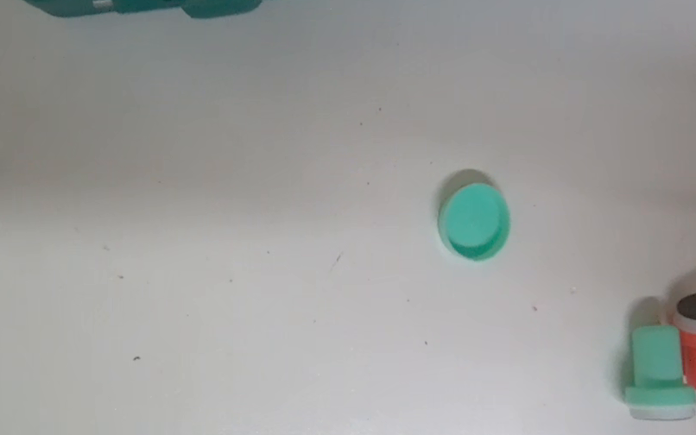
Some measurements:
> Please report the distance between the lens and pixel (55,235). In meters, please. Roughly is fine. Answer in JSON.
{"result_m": 0.19}
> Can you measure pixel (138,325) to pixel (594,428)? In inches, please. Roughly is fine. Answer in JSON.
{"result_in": 7}
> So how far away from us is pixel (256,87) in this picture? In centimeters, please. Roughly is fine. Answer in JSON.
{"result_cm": 21}
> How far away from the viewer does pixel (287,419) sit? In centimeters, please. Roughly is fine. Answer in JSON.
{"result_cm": 21}
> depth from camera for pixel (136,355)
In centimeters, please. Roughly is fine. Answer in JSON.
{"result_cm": 20}
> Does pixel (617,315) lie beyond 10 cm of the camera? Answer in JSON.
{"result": true}
